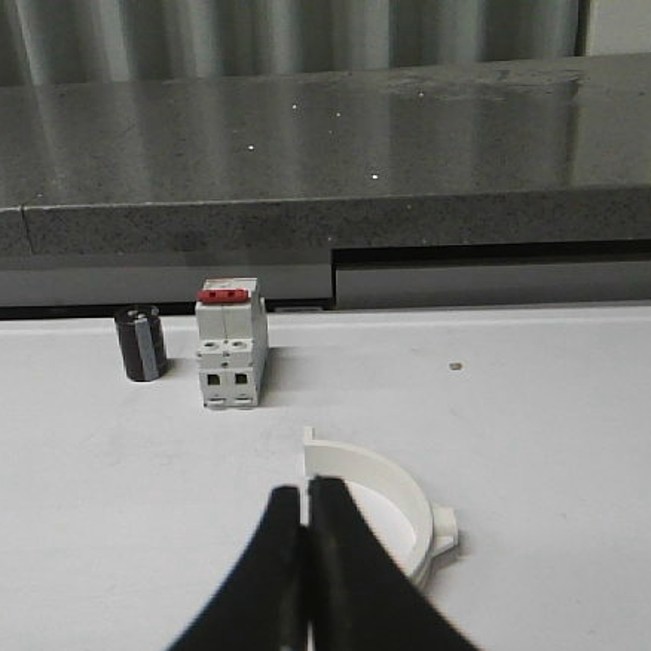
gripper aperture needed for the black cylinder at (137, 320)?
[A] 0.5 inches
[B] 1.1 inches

B

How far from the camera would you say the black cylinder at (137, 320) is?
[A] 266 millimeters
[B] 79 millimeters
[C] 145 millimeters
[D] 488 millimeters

D

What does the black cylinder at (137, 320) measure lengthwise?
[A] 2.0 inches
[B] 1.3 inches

A

